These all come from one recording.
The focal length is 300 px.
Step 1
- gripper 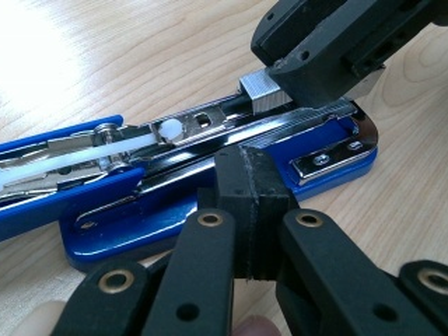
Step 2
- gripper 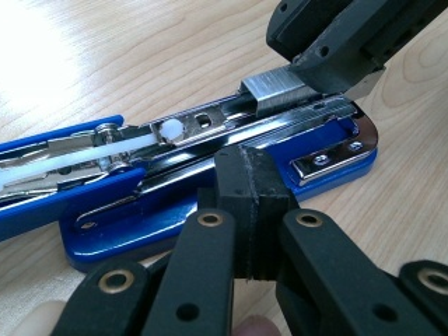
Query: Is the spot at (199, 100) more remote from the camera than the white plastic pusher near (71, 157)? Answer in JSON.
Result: {"answer": true}
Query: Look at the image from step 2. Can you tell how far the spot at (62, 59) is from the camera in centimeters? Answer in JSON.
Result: {"answer_cm": 16.0}
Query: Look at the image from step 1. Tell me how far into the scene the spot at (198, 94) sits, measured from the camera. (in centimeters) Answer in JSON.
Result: {"answer_cm": 15.7}
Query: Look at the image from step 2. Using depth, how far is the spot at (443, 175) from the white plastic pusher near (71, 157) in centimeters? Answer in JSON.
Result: {"answer_cm": 15.8}
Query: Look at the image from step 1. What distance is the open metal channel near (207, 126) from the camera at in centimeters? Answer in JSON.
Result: {"answer_cm": 10.3}
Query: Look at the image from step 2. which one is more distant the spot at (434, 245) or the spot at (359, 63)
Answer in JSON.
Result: {"answer": "spot at (434, 245)"}
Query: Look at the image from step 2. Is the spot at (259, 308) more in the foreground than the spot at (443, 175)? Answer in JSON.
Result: {"answer": true}
